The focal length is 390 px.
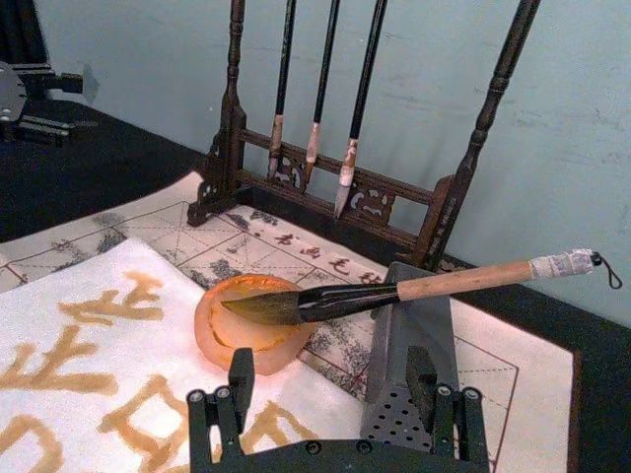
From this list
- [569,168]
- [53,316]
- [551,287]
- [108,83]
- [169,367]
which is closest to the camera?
[169,367]

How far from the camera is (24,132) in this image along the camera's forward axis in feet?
1.092

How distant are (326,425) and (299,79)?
0.418 m

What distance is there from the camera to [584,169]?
1.216 ft

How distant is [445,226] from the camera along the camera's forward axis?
0.329 meters

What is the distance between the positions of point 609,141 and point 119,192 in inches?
21.10

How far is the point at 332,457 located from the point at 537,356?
1.001 ft

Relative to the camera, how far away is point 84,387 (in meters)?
0.253

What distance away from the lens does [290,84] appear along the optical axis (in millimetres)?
516

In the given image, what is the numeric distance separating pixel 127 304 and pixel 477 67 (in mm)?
398

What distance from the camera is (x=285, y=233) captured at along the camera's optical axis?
1.496 feet

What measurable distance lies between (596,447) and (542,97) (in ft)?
0.979

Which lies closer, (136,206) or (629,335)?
(629,335)

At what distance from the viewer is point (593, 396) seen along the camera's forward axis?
0.997ft

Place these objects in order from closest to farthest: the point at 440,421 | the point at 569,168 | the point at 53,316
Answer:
the point at 440,421 → the point at 53,316 → the point at 569,168

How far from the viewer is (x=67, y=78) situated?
0.389m

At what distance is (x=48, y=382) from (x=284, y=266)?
0.711 ft

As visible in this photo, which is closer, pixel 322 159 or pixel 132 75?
pixel 322 159

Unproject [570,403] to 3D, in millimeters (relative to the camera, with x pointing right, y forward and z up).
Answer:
(195, 292, -127)

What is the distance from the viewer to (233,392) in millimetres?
142

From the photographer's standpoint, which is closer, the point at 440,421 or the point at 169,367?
the point at 440,421

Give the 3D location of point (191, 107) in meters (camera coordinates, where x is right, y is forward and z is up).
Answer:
(-0.199, 0.633, 0.211)

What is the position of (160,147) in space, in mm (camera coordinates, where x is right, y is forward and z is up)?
(-256, 648, 150)
